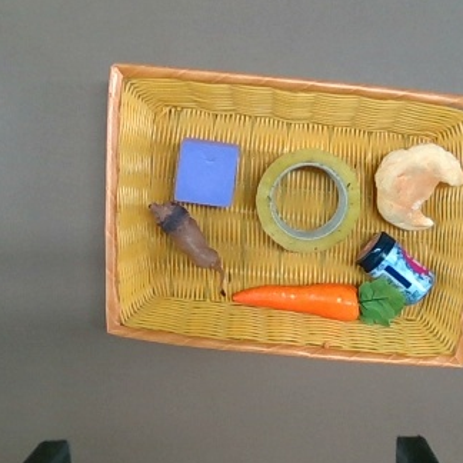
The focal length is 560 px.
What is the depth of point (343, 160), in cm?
62.6
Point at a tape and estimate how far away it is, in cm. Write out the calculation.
Pixel: (272, 203)
Edge pixels: (256, 200), (359, 200)
Apparent span = 359 − 256 = 103 px
Real span ≈ 11.3 cm
Distance = focal length × real span / apparent span = 560 × 11.3 / 103 = 61.4 cm
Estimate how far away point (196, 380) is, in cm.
65.6
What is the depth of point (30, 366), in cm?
65.3
